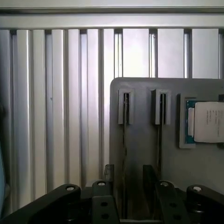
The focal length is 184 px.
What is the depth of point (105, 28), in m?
0.210
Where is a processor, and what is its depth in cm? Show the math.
Location: (210, 120)
Edges: (210, 101), (210, 142)
Span in the image = 142 - 101 = 41 px
Real span ≈ 4.2 cm
Distance = focal length × real span / span in the image = 184 × 4.2 / 41 = 18.8 cm
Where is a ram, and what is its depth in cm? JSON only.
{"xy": [124, 140], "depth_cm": 19.9}
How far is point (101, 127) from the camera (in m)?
0.211
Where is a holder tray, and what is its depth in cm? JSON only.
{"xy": [143, 150], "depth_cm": 20.2}
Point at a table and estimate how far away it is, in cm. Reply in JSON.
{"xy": [59, 117], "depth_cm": 21.1}
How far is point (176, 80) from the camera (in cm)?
20.2
